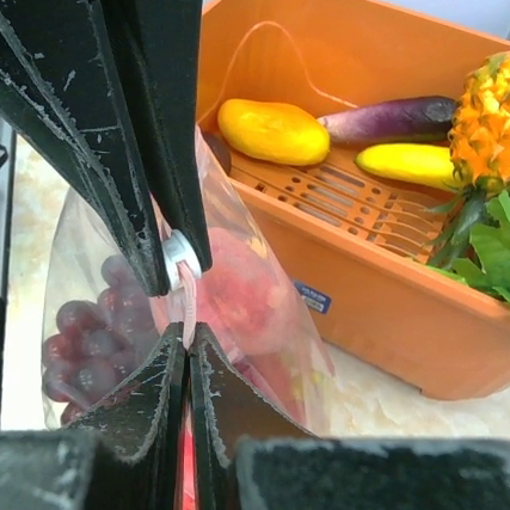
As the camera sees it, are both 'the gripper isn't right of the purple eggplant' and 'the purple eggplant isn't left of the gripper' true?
yes
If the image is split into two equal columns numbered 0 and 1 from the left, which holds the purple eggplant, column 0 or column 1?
column 1
